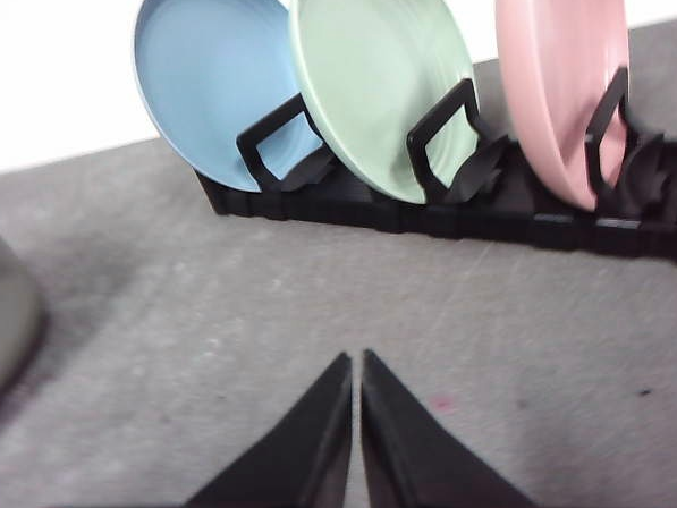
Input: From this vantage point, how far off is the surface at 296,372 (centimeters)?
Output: about 30 cm
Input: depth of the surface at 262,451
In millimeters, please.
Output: about 81 mm
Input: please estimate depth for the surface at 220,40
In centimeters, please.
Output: about 48 cm
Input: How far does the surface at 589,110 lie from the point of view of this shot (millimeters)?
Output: about 363 mm
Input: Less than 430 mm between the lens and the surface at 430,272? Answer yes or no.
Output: yes
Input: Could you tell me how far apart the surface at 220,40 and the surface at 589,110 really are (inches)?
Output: about 13 in
